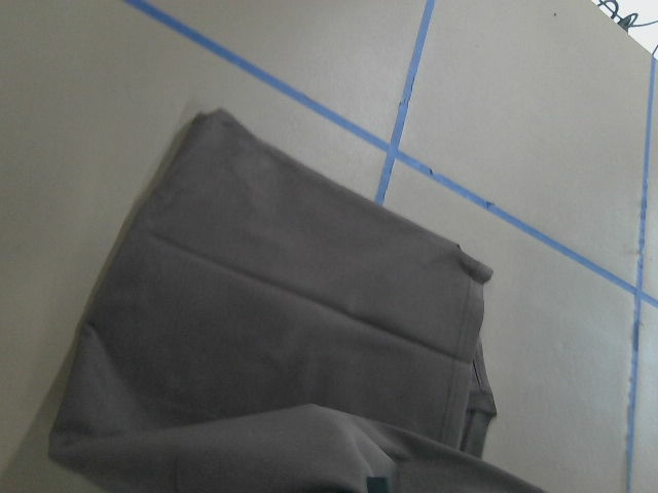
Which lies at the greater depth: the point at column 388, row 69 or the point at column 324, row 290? My answer is the point at column 388, row 69.
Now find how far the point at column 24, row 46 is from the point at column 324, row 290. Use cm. They're about 28.8 centimeters apart.
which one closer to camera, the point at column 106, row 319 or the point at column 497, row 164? Should be the point at column 106, row 319.
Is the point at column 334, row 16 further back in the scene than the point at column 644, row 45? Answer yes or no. No
